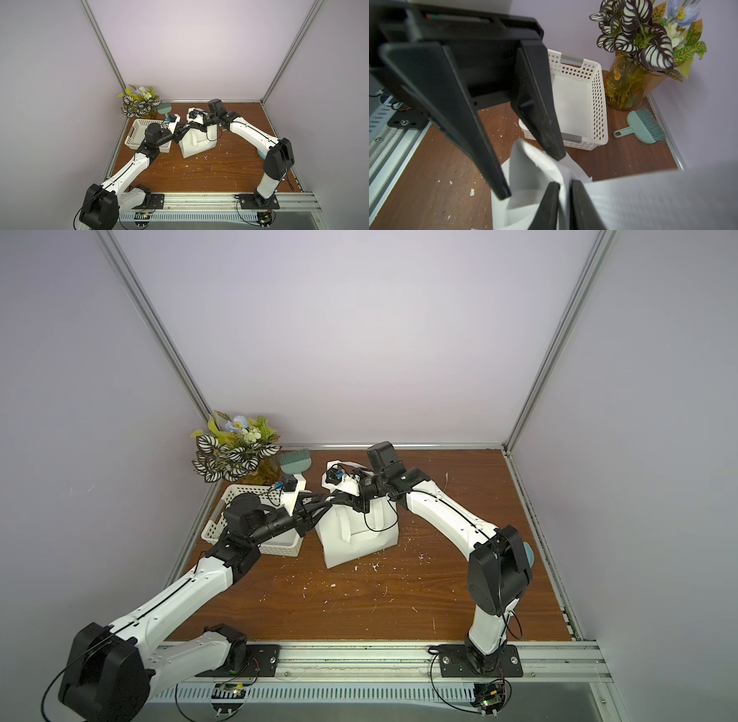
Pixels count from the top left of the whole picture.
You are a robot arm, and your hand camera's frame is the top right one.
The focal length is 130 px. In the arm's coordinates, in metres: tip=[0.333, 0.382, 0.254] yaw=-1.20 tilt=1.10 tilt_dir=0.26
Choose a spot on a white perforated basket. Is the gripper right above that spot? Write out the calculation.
White perforated basket: at (576, 103)
Spot straight below the gripper: (559, 189)
Error right in the image ≈ 0.112 m
Error up in the image ≈ 0.290 m
Image right, in the arm's axes = (cos(yaw), sin(yaw)) = (cos(-1.20), sin(-1.20)) = (0.362, -0.932)
Image up, in the arm's axes = (-sin(yaw), cos(yaw)) = (0.932, 0.362)
Move = error right × image right + error up × image up = 0.112 × (0.362, -0.932) + 0.290 × (0.932, 0.362) = (0.311, 0.001) m
Goal = tip + move = (0.333, 0.382) + (0.311, 0.001) = (0.644, 0.383) m
Length of the move = √(0.311² + 0.001²) = 0.311 m
Lined up (within 0.02 m)? 0.311 ≥ 0.02, so no
